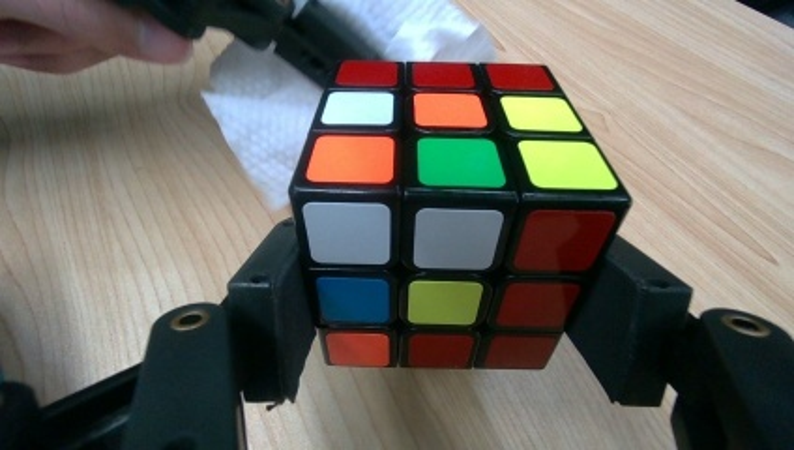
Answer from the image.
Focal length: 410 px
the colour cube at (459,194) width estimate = 2.1 in
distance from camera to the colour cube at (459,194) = 2.4 in
